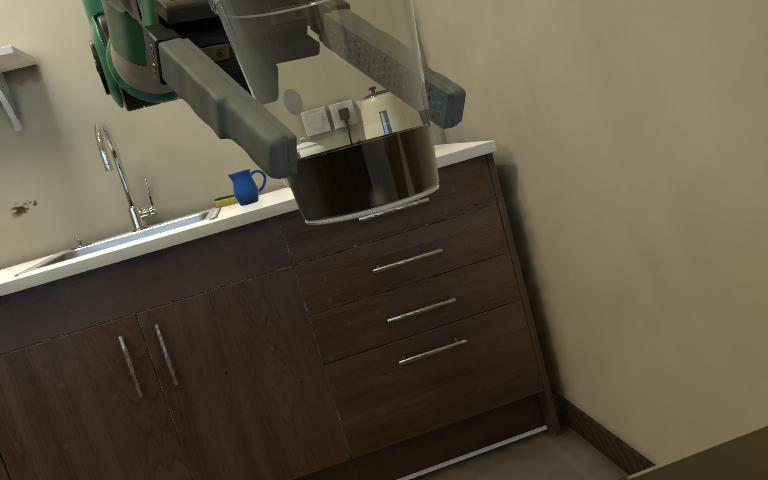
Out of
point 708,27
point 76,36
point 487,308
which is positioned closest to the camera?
point 708,27

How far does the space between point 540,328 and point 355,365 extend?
1.988 feet

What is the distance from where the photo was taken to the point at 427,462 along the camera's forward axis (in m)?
2.120

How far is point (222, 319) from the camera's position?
6.193 ft

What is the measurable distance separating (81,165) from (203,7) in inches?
86.44

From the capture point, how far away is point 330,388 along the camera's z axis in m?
1.989

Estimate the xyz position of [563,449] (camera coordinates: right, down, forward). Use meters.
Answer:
(0.519, 0.606, 2.040)

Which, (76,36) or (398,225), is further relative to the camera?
(76,36)

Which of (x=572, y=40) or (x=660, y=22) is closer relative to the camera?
(x=660, y=22)

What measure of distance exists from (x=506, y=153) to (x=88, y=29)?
55.09 inches

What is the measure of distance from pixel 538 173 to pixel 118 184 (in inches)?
54.47

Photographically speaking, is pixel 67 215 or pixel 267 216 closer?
pixel 267 216

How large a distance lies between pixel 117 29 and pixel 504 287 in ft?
5.453

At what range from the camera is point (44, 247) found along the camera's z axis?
2.325 meters

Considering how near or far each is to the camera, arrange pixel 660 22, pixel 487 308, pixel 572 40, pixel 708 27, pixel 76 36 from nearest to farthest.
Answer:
pixel 708 27 < pixel 660 22 < pixel 572 40 < pixel 487 308 < pixel 76 36

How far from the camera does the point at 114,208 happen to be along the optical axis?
2354mm

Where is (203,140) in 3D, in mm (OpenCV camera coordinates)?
(-611, -337, 2387)

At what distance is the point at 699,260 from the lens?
126.5 centimetres

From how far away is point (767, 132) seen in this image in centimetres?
101.1

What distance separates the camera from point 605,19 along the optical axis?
4.355 ft

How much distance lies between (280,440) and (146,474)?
364 mm

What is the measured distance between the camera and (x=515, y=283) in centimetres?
204.2

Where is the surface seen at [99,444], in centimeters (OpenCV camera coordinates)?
(-75.0, 53.9, 186.0)
